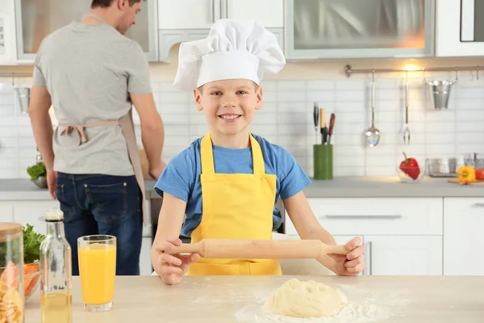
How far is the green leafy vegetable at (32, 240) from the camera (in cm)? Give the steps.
Edges: (28, 223), (30, 263)
Real span ≈ 7.2 cm
Apparent span = sqrt((30 - 28)^2 + (263 - 223)^2) = 40 px
Focal length ≈ 610 px
Distance = focal length * real span / apparent span = 610 * 7.2 / 40 = 109.8 cm
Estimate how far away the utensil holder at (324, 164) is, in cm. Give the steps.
Edges: (323, 144), (323, 179)
Real span ≈ 17.0 cm
Apparent span = 179 - 144 = 35 px
Distance = focal length * real span / apparent span = 610 * 17.0 / 35 = 296.3 cm
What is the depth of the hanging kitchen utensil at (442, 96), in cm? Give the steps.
Edges: (441, 80), (441, 109)
Real span ≈ 14.4 cm
Apparent span = 109 - 80 = 29 px
Distance = focal length * real span / apparent span = 610 * 14.4 / 29 = 302.9 cm
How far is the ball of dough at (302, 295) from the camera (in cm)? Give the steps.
Edges: (271, 294), (346, 303)
Real span ≈ 12.8 cm
Apparent span = sqrt((346 - 271)^2 + (303 - 294)^2) = 76 px
Distance = focal length * real span / apparent span = 610 * 12.8 / 76 = 102.7 cm
